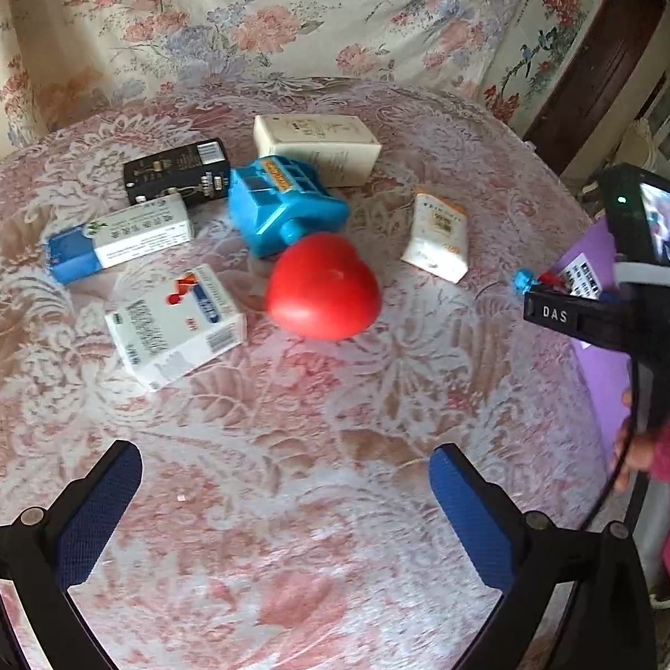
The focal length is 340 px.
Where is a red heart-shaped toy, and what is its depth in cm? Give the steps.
Position in the image: (322, 293)
Endpoints: (287, 248), (351, 335)
Size in the image = √((351 - 287)² + (335 - 248)²) = 108 px
Actual size ≈ 6.3 cm
Depth = focal length · actual size / size in the image = 340 · 6.3 / 108 = 19.8 cm
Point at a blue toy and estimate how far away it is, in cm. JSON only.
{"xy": [279, 202], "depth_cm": 20.3}
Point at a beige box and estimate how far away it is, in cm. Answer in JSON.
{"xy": [341, 147], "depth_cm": 23.9}
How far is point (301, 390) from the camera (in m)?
0.21
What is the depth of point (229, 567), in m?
0.16
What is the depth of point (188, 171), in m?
0.22
